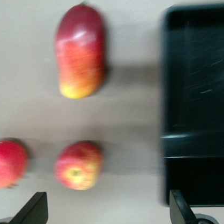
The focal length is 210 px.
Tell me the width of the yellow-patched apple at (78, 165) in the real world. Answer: 6.7 centimetres
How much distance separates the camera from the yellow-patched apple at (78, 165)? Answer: 30.8 centimetres
